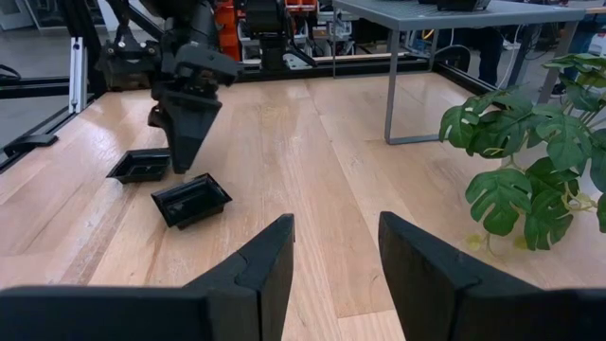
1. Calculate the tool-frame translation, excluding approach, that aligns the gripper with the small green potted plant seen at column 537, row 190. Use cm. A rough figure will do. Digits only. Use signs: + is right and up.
(17, -4)
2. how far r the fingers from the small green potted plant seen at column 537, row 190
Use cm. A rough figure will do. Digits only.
21
